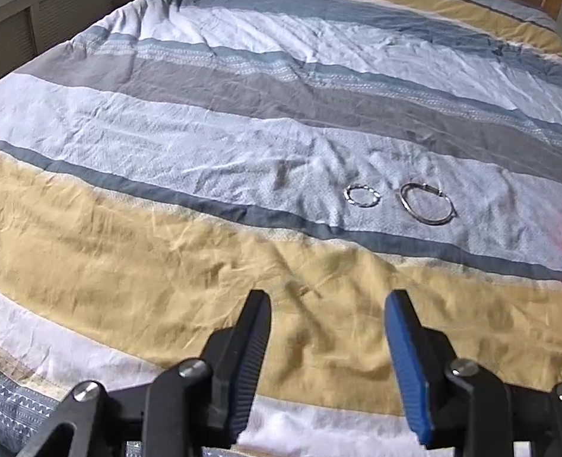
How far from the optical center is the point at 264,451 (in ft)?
0.761

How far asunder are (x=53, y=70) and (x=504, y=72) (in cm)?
109.8

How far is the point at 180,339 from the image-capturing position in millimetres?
292

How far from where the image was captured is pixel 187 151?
452 millimetres

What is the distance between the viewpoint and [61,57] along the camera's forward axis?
63.3 cm

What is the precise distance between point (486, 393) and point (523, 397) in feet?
0.034

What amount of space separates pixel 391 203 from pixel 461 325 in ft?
0.544

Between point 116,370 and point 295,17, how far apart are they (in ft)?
3.157

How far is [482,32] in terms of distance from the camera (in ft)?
3.478

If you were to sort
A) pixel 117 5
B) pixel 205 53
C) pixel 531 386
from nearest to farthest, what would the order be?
pixel 531 386 < pixel 205 53 < pixel 117 5

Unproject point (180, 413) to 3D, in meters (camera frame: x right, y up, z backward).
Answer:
(-0.022, -0.038, -0.067)

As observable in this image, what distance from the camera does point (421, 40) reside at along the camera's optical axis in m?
0.862

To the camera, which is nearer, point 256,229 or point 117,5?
point 256,229

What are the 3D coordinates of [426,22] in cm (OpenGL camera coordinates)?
(47.0, 68.7, -100.5)

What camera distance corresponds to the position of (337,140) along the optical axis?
0.488 meters

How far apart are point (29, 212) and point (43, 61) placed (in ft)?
1.557

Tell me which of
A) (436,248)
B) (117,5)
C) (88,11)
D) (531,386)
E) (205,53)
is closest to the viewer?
(531,386)

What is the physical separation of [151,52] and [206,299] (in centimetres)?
59.7

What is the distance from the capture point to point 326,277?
0.340 m

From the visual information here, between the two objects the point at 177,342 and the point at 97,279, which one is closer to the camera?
the point at 177,342

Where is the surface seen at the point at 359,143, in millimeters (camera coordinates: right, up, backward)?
(108, 117, -485)

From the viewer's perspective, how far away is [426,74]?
701 millimetres

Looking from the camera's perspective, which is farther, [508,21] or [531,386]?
[508,21]
